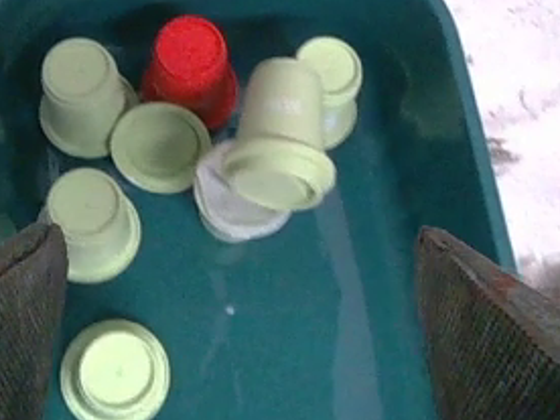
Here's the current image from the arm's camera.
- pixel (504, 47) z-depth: 13.7 inches.
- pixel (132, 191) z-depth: 11.8 inches.
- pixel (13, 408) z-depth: 4.6 inches.
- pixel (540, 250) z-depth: 13.0 inches.
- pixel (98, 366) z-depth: 9.5 inches.
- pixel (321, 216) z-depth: 12.2 inches.
